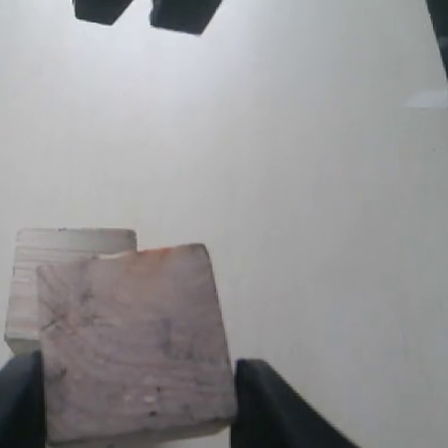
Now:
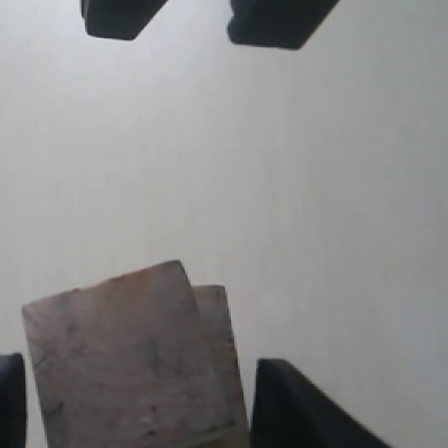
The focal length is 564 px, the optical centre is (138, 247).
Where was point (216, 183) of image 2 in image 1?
[182, 187]
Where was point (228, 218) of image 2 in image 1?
[187, 218]
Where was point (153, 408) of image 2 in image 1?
moved
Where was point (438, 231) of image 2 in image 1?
[362, 248]
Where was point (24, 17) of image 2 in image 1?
[40, 33]
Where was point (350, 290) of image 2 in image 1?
[280, 287]
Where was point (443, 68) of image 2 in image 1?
[390, 113]
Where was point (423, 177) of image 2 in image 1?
[357, 202]
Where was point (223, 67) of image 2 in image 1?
[202, 92]
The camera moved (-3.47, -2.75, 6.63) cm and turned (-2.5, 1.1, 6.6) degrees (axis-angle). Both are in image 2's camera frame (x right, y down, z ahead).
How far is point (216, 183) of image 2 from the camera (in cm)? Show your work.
Match in image 1: (182, 187)
Lens distortion: small
With the camera's turn undone = (182, 187) rotated by (2.5, -1.1, -6.6) degrees = (163, 158)
Disparity in x = 163 − 216 = -53 px
Pixels from centre = 163 − 138 = 25 px
Depth = (focal length × move right − pixels from centre × move ahead) / disparity = (564 × (-3.47) − 25 × 6.63) / (-53) = (-1957.08 − 165.75) / (-53) = -2122.83 / (-53) = 40.1 cm
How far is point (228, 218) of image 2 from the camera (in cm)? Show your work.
Match in image 1: (187, 218)
Lens distortion: small
With the camera's turn undone = (187, 218) rotated by (2.5, -1.1, -6.6) degrees = (171, 189)
Disparity in x = 171 − 228 = -57 px
Pixels from centre = 171 − 138 = 33 px
Depth = (focal length × move right − pixels from centre × move ahead) / disparity = (564 × (-3.47) − 33 × 6.63) / (-57) = (-1957.08 − 218.79) / (-57) = -2175.87 / (-57) = 38.2 cm
